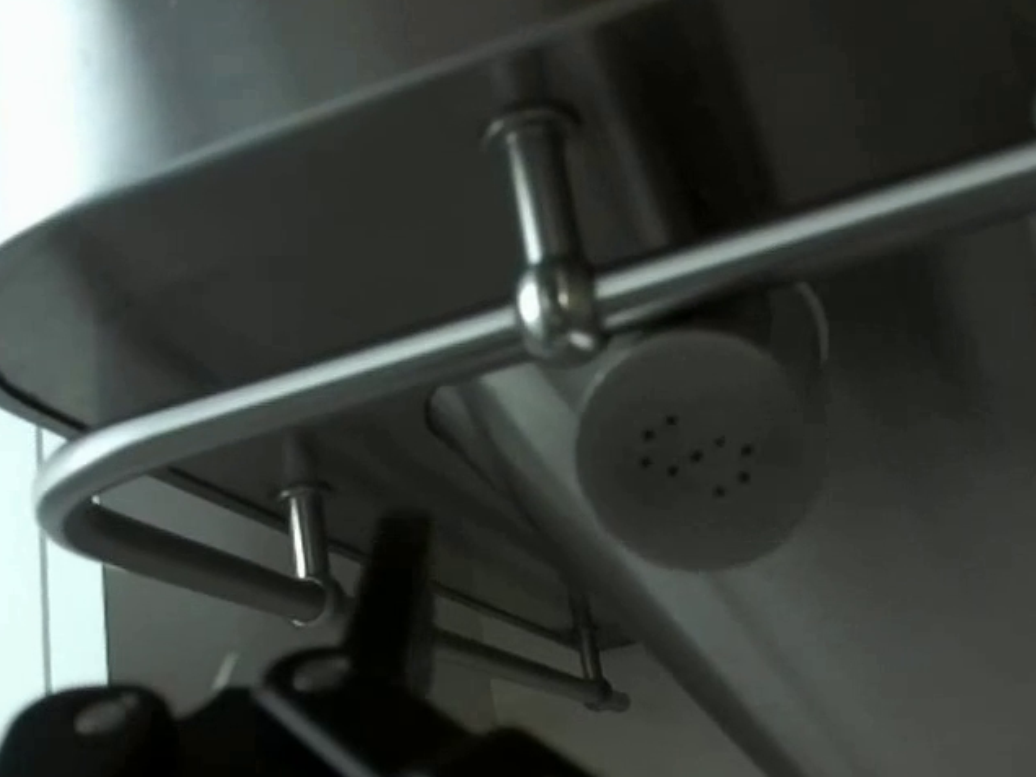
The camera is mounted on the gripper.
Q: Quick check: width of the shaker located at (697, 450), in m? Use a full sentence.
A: A grasp on the shaker located at (697, 450) requires a jaw opening of about 0.035 m.
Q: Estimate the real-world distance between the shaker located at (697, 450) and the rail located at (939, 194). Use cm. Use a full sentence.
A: From the shaker located at (697, 450) to the rail located at (939, 194) it is 4.7 cm.
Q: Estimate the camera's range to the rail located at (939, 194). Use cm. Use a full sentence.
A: The distance between the lens and the rail located at (939, 194) is 15.3 cm.
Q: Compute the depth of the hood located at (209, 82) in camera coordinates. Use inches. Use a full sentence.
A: The hood located at (209, 82) sits 6.8 in from the camera.
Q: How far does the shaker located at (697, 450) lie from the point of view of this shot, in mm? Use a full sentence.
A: From the lens, the shaker located at (697, 450) is about 170 mm away.
